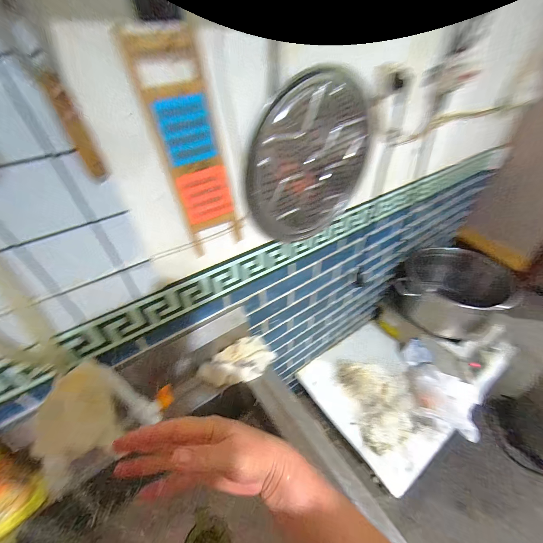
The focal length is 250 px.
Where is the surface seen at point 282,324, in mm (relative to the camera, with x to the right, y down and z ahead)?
(41, 192, 901)

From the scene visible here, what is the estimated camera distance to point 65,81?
29.9 centimetres

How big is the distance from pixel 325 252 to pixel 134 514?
851 millimetres

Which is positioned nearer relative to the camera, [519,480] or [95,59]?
[95,59]

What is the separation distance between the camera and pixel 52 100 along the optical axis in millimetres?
294

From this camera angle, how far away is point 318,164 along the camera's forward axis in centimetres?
57.6

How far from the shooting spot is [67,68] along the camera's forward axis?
0.975 feet

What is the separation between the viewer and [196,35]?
1.129 ft

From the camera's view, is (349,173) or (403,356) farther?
(403,356)

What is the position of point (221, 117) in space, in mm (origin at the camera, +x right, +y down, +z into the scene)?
(-82, -254, 414)

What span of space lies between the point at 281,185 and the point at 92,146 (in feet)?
1.104

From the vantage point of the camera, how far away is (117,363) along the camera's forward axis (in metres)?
0.538

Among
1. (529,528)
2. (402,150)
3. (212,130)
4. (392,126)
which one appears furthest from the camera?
(529,528)

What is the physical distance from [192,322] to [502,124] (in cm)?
141.3

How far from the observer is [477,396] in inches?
42.52

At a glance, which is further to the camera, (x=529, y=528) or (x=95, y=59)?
(x=529, y=528)

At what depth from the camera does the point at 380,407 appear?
3.538ft

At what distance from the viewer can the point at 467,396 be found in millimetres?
1065

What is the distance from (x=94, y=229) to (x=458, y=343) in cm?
140.4

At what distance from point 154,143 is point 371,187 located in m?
0.559

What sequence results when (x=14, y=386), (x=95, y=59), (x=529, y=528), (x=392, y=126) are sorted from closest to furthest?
(x=95, y=59) → (x=14, y=386) → (x=392, y=126) → (x=529, y=528)

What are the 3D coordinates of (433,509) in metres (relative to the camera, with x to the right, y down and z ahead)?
(0.675, 0.993, 1.046)

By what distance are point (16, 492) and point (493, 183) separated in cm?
217.3
